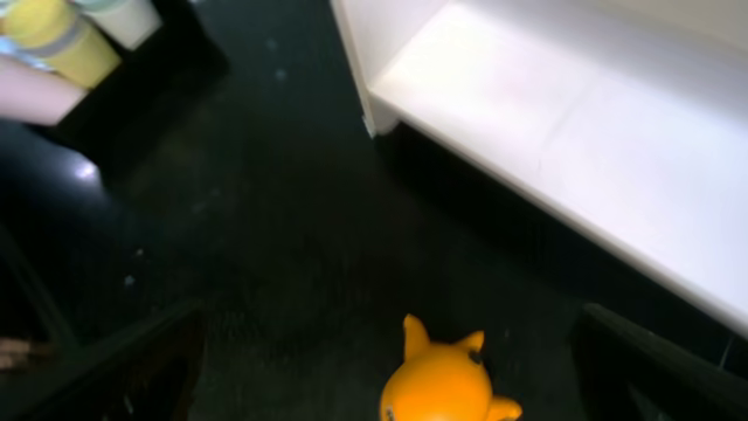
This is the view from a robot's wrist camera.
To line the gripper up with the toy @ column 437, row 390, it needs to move 1.5 inches right.
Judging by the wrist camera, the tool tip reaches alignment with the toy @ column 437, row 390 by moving down.
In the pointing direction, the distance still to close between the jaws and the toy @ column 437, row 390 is 3.7 inches.
